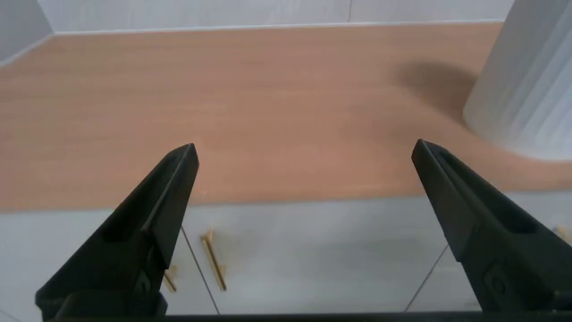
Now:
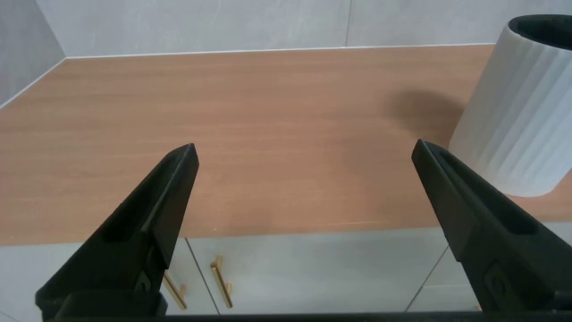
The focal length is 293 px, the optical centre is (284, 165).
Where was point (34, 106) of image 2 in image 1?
[16, 78]
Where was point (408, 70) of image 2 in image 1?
[416, 44]
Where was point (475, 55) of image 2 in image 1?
[485, 31]
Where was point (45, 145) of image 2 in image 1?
[24, 114]
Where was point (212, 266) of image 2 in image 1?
[202, 239]
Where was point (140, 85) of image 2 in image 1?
[131, 58]
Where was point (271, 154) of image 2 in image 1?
[269, 121]
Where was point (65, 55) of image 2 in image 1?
[53, 30]
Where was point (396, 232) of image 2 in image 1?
[410, 198]
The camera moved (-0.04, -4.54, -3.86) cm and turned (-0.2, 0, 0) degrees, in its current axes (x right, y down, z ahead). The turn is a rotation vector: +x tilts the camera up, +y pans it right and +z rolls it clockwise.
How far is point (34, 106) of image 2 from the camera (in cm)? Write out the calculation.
Same point in image 1: (16, 78)
Lens distortion: small
Without the rotation = (16, 78) rotated by (0.2, 0, 0) degrees = (16, 77)
Shift in y = 77 - 106 = -29 px
Pixels from centre = 77 - 165 = -88 px
Depth = (focal length * move down - pixels from centre * move ahead) / shift = (293 * (-4.54) - (-88) * (-3.86)) / (-29) = (-1330.22 - 339.68) / (-29) = -1669.9 / (-29) = 57.6 cm
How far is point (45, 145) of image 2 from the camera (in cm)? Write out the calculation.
Same point in image 1: (24, 114)
Lens distortion: small
Without the rotation = (24, 114) rotated by (0.2, 0, 0) degrees = (24, 113)
Shift in y = 113 - 145 = -32 px
Pixels from centre = 113 - 165 = -52 px
Depth = (focal length * move down - pixels from centre * move ahead) / shift = (293 * (-4.54) - (-52) * (-3.86)) / (-32) = (-1330.22 - 200.72) / (-32) = -1530.94 / (-32) = 47.8 cm
